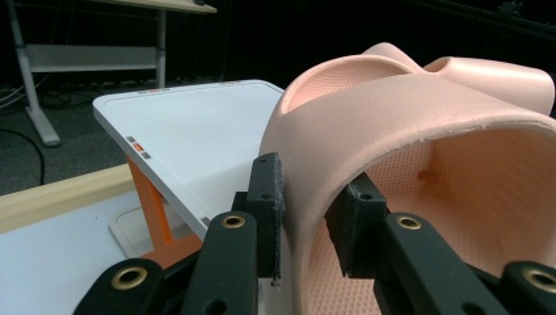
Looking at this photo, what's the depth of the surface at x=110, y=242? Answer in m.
0.341 metres

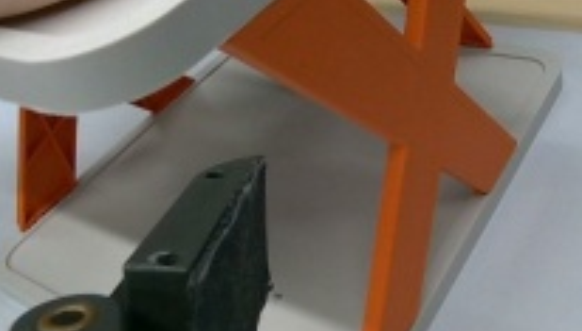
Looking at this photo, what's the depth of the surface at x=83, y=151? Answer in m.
0.436 metres

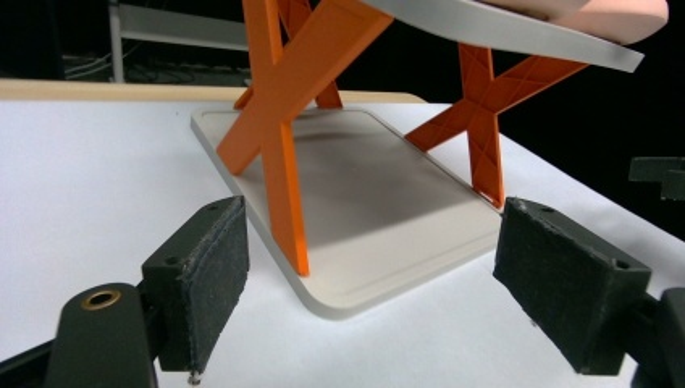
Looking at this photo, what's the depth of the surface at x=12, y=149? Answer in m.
0.247 metres

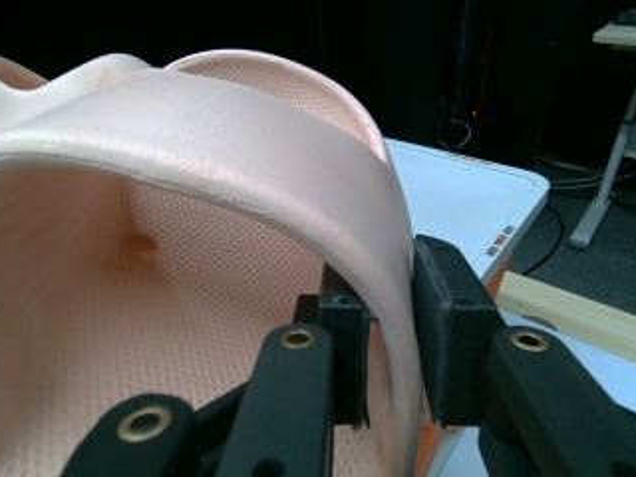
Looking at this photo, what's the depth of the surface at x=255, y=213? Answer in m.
0.072 metres

